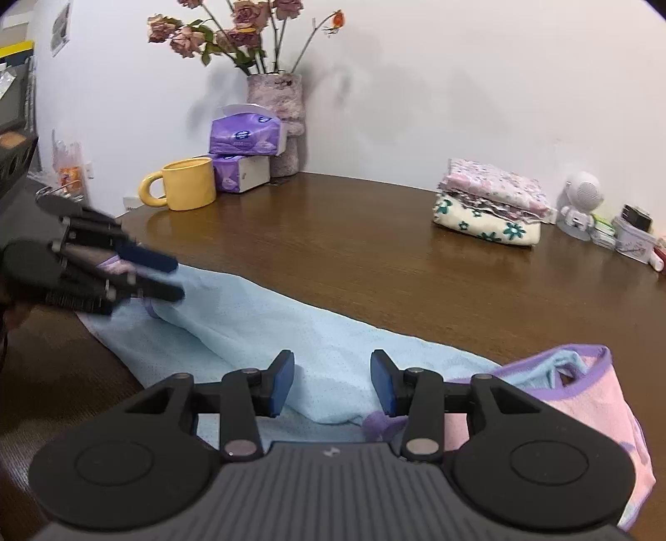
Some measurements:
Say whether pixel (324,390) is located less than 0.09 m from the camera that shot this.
no
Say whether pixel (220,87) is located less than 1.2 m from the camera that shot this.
yes
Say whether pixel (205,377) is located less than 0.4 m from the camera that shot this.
yes
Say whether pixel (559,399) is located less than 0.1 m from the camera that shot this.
no
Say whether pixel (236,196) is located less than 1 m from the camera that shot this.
yes
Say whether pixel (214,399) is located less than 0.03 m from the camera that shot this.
no
